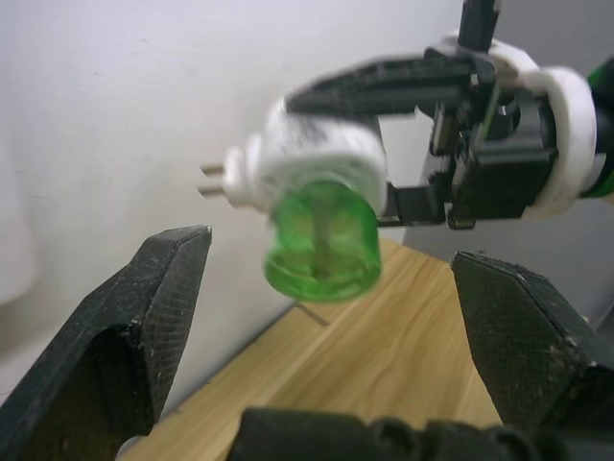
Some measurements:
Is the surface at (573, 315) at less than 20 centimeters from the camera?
yes
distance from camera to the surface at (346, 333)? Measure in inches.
16
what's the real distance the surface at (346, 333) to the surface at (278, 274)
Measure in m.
0.30
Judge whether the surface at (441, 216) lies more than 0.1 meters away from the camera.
yes
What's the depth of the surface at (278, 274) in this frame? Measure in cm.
13
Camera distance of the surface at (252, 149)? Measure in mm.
135
